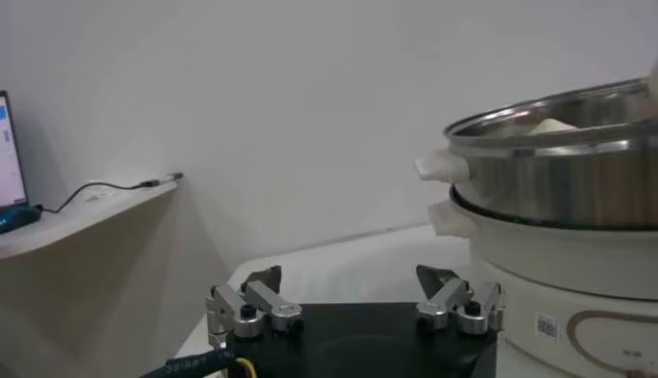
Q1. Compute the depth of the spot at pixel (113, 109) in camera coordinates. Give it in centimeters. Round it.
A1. roughly 69 centimeters

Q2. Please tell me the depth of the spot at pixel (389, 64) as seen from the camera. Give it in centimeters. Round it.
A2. roughly 63 centimeters

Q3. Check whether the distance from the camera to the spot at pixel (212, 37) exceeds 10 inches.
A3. yes

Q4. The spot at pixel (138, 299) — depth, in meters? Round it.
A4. roughly 0.81 meters

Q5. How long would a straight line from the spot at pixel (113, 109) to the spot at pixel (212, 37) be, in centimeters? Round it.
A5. roughly 26 centimeters

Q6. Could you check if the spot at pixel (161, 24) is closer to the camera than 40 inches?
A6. yes

